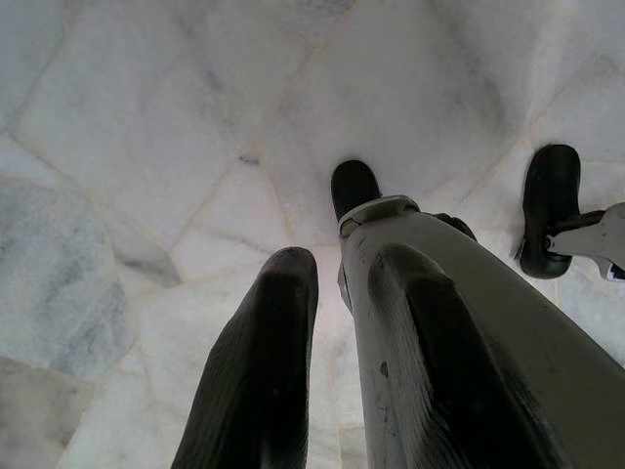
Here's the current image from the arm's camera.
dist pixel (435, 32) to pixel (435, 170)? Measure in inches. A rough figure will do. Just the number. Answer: 8
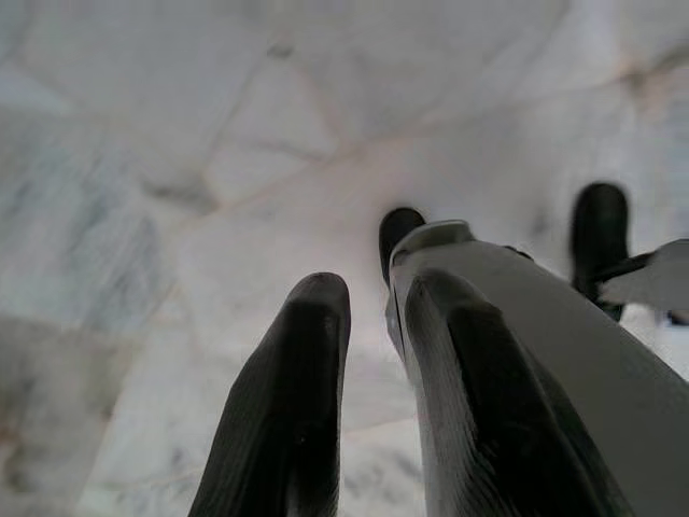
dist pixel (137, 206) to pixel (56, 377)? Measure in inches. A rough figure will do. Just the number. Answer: 14
